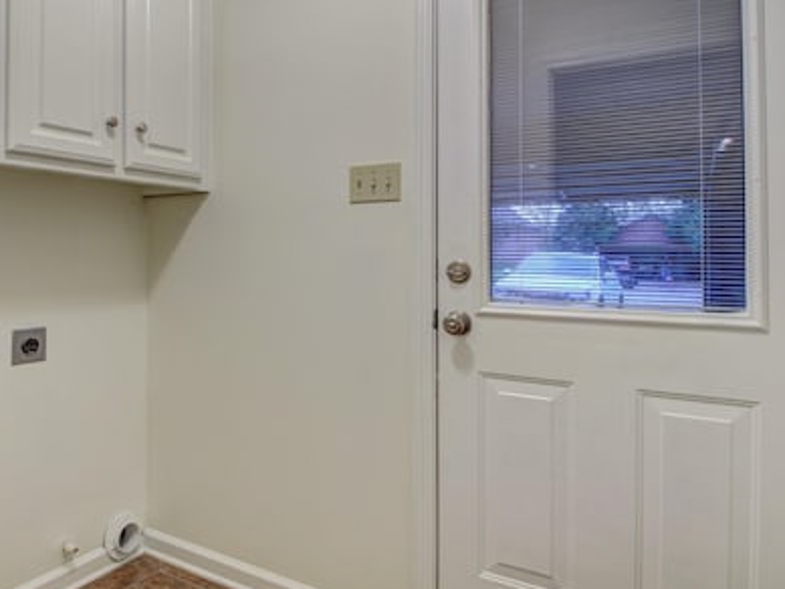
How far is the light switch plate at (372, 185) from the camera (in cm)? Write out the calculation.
Opposite edges: (348, 183), (401, 183)
Actual size ≈ 15.4 cm
Size in pixels = 401 − 348 = 53 px
Focal length ≈ 610 px
Distance = focal length × actual size ÷ size in pixels = 610 × 15.4 ÷ 53 = 177.2 cm
